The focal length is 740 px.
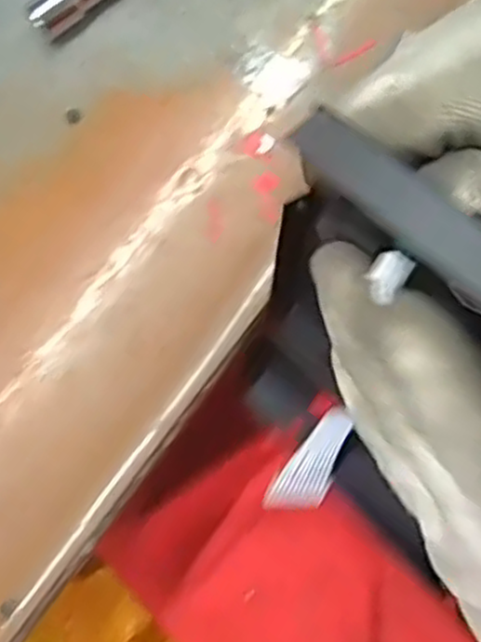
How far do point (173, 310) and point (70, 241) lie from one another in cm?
5.7

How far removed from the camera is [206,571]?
0.516 m

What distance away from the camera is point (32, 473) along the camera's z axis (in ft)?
1.084

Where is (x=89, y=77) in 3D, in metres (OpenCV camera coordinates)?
(-0.074, -0.118, 0.343)

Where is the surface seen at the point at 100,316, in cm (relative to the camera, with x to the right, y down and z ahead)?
(-6.4, -0.3, 33.6)

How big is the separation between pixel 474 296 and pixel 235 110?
211 millimetres

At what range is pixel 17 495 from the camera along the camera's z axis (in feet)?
1.079

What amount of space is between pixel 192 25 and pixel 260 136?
0.066 m

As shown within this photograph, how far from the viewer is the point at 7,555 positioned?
328 millimetres

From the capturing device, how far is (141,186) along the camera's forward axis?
33.7 centimetres

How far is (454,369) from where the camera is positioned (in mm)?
165

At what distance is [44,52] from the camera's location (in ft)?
1.129

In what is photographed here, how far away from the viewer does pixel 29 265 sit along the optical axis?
13.26 inches

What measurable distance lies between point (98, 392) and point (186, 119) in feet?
0.430

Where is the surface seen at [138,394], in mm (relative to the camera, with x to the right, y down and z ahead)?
(-46, 31, 343)

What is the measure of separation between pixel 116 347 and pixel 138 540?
0.706 ft

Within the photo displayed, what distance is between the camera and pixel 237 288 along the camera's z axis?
1.135ft
